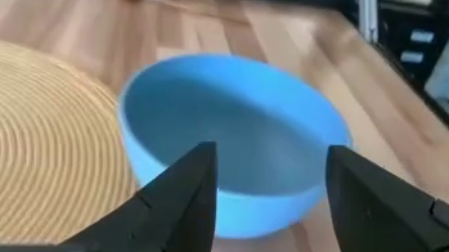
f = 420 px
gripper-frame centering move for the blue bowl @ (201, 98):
left: 4.4 centimetres; down: 6.0 centimetres
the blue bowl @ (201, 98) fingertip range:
22.3 centimetres
